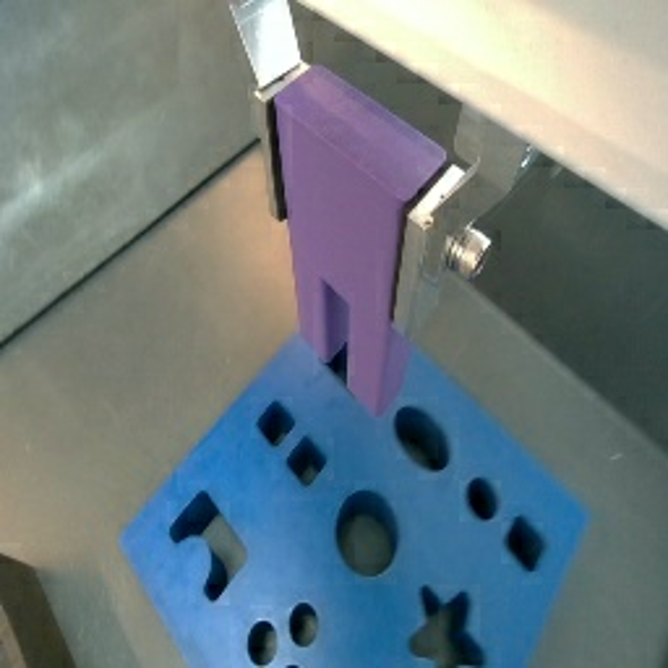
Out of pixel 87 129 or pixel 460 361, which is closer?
pixel 460 361

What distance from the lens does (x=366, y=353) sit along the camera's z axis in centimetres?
15.8

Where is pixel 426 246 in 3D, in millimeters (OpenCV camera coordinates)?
(26, -17, 106)

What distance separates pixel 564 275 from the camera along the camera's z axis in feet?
1.123

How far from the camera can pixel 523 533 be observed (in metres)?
0.283

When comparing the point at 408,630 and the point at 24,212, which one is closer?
the point at 408,630

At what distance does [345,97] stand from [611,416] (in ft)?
1.171

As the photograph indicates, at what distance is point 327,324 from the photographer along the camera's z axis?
17.7 cm

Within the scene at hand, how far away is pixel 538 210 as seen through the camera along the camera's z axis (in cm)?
33.5

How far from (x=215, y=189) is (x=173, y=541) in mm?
317

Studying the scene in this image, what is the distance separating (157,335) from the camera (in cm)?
40.0

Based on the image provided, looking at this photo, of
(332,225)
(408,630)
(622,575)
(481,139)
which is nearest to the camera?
(481,139)

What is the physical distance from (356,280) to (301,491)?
177 mm

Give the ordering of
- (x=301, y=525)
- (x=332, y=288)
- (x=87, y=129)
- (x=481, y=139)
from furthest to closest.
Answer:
(x=87, y=129) → (x=301, y=525) → (x=332, y=288) → (x=481, y=139)

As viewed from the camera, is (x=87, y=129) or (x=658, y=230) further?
(x=87, y=129)

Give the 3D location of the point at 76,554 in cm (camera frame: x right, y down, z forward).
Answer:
(-19.5, 13.0, 31.6)

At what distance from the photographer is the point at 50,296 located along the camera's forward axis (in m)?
0.413

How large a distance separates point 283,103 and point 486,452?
243 mm

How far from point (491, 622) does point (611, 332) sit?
0.681ft

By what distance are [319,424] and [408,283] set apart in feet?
0.655

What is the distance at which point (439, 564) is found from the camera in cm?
26.3

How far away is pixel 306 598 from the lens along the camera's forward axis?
0.256 metres

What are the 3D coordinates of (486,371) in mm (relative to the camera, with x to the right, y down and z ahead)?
(149, 27, 379)
